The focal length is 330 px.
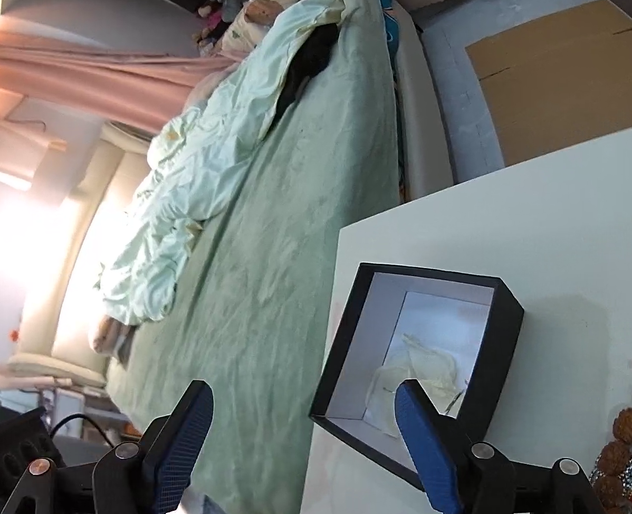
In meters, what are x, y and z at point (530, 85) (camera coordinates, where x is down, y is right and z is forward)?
(-0.510, 0.601, 0.677)

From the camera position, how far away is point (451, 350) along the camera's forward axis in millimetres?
200

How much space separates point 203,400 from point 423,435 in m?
0.07

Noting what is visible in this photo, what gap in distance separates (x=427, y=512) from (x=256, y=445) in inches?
8.67

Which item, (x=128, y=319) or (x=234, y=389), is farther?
(x=128, y=319)

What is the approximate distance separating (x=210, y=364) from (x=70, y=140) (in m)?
2.35

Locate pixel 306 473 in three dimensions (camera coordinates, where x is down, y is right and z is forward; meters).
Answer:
(0.196, -0.007, 0.250)

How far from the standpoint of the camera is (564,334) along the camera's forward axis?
14.5cm

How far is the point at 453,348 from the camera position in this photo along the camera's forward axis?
0.652ft

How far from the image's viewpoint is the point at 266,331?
0.38 meters

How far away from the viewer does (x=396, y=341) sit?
0.24 m

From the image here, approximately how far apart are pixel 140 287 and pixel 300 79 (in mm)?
778

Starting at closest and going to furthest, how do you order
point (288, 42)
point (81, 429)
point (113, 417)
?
point (288, 42) → point (81, 429) → point (113, 417)

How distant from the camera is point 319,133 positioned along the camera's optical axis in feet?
1.63

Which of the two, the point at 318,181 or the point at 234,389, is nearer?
the point at 234,389

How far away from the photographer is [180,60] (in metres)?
1.48

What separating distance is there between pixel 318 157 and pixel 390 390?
0.35 metres

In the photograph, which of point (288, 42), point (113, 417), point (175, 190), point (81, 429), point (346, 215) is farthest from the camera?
point (113, 417)

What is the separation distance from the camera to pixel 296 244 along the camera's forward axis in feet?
1.34

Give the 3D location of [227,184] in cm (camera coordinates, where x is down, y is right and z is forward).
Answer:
(-16.4, -19.4, 69.2)

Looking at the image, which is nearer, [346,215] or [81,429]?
[346,215]

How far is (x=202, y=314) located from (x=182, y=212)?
0.34 m

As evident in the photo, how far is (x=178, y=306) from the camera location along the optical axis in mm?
728
